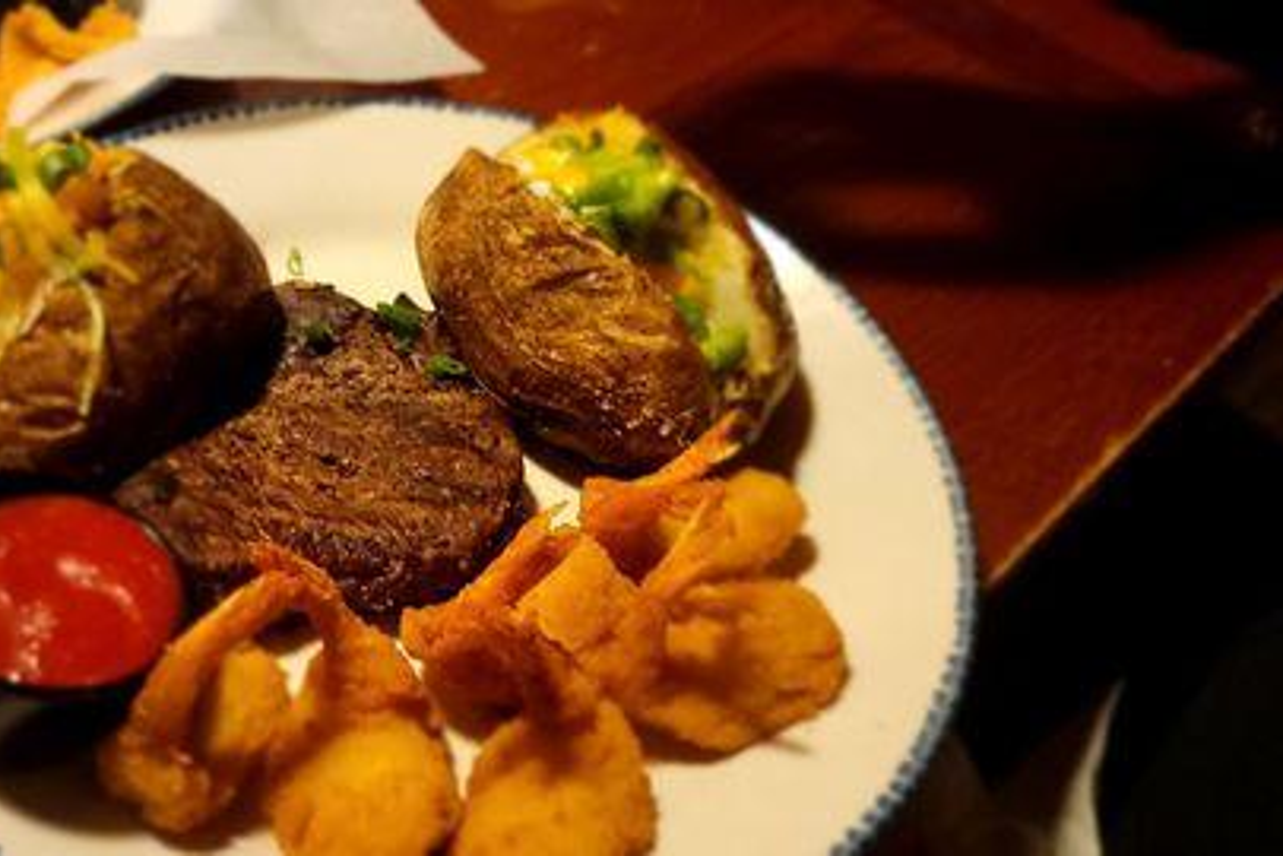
The real-world width of the grilled steak is close to 9 centimetres.
A straight line from the grilled steak near <346, 464> to the baked potato half near <74, 309> would be 8 centimetres long.
